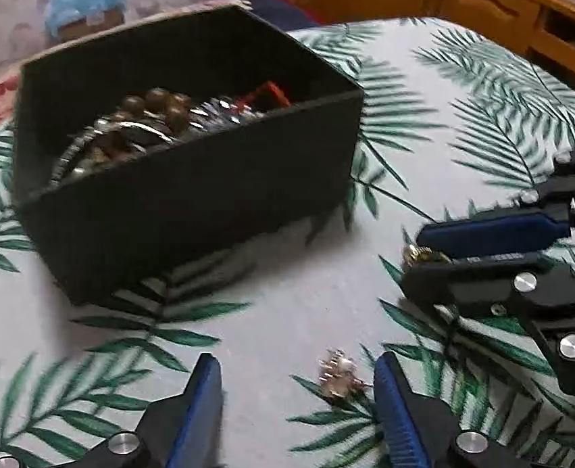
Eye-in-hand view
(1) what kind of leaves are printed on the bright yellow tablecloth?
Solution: the cloth is actually white, with green palm-like leaves on it.
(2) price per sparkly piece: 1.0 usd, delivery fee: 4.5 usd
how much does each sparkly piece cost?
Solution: each sparkly piece costs 1.0 usd.
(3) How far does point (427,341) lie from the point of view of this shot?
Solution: 14.0 centimeters from the camera.
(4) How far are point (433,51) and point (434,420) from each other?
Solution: Roughly 32.2 centimeters.
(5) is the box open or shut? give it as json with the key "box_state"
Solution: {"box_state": "open"}
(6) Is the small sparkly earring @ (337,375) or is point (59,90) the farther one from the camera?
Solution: Probably point (59,90).
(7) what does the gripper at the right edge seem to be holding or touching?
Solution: a small gold-coloured piece
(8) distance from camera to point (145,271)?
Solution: 15.1 centimeters from the camera.
